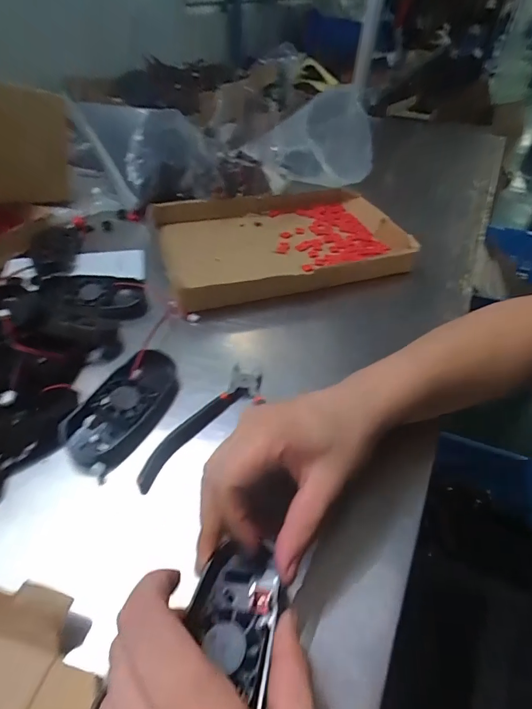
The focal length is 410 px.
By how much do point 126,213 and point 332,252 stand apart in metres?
0.327

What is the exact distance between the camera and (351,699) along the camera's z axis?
8.60 inches

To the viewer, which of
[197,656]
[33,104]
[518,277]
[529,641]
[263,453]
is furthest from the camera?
[518,277]

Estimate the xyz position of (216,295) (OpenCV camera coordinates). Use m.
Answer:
(-0.055, -0.065, 0.448)

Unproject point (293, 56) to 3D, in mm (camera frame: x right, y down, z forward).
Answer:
(84, -906, 1235)

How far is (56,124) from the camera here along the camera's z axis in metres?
0.633

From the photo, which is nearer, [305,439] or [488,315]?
[305,439]

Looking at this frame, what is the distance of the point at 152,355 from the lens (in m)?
0.376

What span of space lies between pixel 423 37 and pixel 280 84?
1474mm

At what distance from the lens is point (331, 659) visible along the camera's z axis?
0.232 m

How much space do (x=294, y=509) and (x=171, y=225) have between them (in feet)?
1.610

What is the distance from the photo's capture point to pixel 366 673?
22.6cm

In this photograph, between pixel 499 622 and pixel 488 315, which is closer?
pixel 488 315

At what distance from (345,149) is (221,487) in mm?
887

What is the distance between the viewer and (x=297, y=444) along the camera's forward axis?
24.0 cm

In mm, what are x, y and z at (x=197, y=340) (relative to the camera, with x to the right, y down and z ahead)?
(-72, -15, 427)

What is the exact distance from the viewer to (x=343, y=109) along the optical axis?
76.1cm

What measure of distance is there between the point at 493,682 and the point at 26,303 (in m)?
0.662

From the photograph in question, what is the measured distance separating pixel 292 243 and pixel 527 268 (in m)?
1.743

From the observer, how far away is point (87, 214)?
59.0 cm

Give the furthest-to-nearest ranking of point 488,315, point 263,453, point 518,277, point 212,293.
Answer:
point 518,277 > point 212,293 > point 488,315 > point 263,453

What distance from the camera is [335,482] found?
0.242 m

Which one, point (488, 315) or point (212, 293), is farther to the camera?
point (212, 293)
